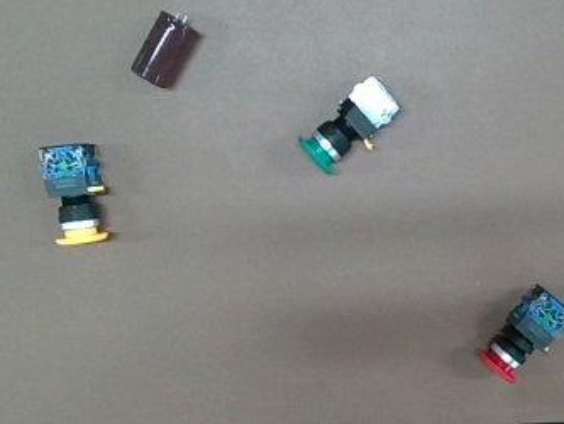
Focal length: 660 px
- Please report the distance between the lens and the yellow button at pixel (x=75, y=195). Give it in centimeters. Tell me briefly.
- Estimated at 53.9 cm.
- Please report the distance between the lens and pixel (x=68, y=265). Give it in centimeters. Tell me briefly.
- Estimated at 57.4 cm.
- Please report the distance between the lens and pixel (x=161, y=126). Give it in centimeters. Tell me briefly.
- Estimated at 54.5 cm.
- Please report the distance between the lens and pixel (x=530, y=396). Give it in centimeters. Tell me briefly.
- Estimated at 53.9 cm.
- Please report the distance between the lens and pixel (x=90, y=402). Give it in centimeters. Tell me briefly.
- Estimated at 59.1 cm.
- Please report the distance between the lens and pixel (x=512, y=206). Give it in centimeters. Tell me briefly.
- Estimated at 51.7 cm.
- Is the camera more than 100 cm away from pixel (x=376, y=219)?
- no
